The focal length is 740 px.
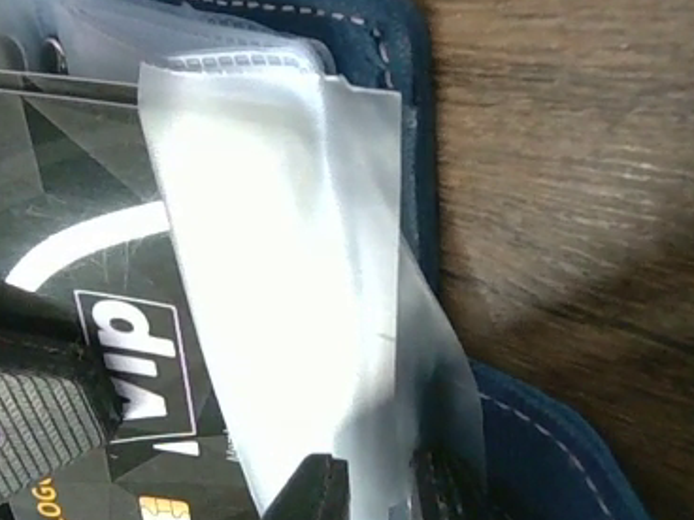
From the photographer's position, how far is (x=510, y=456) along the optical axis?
79mm

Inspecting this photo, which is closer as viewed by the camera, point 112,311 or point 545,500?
point 545,500

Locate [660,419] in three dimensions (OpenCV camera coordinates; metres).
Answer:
(0.029, 0.015, 0.068)

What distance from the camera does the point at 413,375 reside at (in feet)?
0.278

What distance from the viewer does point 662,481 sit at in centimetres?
7.1

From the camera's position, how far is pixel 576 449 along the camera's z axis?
7.3 cm

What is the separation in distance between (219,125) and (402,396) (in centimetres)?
3.8

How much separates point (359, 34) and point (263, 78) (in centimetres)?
1.1

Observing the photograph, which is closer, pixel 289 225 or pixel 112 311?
pixel 289 225

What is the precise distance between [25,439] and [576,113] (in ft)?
0.291

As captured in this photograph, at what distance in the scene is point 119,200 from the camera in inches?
3.65

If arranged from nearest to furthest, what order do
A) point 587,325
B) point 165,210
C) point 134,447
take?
1. point 587,325
2. point 165,210
3. point 134,447

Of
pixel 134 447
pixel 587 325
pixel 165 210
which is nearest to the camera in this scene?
pixel 587 325

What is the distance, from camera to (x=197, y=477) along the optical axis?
11.9 centimetres

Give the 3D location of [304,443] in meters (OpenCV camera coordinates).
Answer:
(-0.006, 0.024, 0.099)

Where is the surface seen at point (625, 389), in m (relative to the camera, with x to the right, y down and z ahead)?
(0.026, 0.012, 0.069)

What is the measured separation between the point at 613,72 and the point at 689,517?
0.043 meters

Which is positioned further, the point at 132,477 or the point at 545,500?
the point at 132,477

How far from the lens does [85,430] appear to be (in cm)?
10.8

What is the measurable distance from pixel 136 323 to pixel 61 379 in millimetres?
13

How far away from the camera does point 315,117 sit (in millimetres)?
75

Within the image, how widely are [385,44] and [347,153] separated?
0.012 m

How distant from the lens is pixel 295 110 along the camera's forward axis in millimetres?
75
